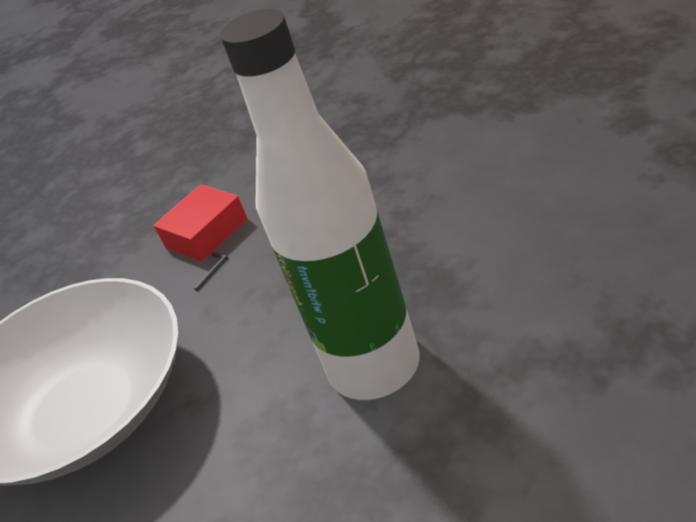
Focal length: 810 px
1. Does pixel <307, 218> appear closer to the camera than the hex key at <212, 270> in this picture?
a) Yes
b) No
a
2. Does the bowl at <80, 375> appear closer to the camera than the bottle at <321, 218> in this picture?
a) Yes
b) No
b
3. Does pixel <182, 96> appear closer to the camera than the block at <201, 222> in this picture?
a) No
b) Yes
a
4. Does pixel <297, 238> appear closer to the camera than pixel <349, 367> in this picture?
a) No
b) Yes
b
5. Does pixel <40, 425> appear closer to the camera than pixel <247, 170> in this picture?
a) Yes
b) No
a
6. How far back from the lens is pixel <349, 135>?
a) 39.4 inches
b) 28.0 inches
b
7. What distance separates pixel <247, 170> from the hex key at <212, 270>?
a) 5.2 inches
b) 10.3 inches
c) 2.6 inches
a
